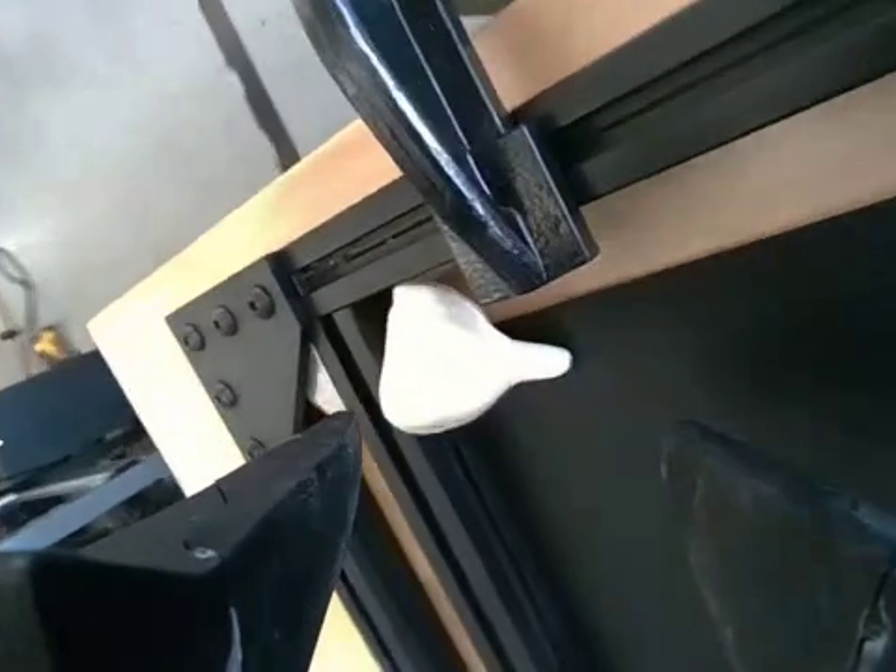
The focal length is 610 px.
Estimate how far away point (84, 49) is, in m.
1.64
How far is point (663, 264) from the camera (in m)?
0.12
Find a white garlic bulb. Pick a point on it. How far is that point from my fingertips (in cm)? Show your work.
Where the fingertips would meet: at (513, 448), depth ≈ 11.0 cm
White garlic bulb: at (447, 359), depth ≈ 13.3 cm
Ahead = object depth − fingertip depth = 13.3 − 11.0 = 2.3 cm
Right of the fingertips ≈ -1.2 cm
Down from the fingertips ≈ -1.5 cm
Total distance = √(ahead² + right² + down²) = √(2.3² + (-1.2)² + (-1.5)²) = 3.0 cm
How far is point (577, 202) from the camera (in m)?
0.11
